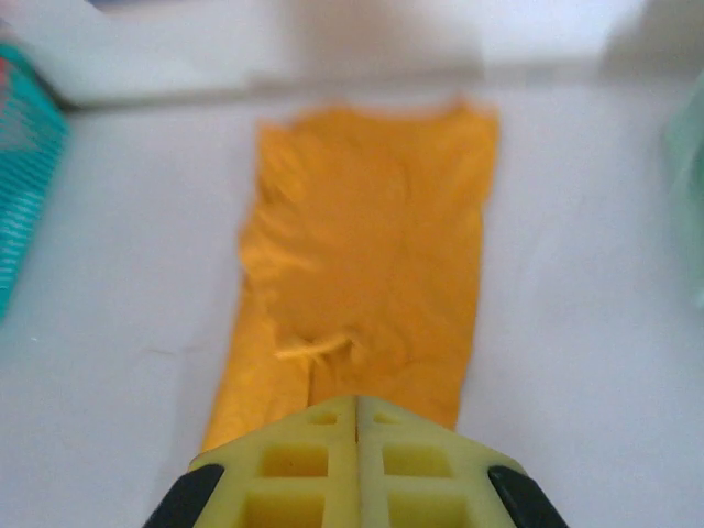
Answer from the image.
the camera and the spot at (531, 223) less than 0.7 m apart?
Yes.
Estimate how far the spot at (360, 85) lies from the spot at (386, 418) in the physical scene.
0.457 m.
Compute the norm of the vector from the spot at (217, 86) to the spot at (686, 454).
0.566 m.
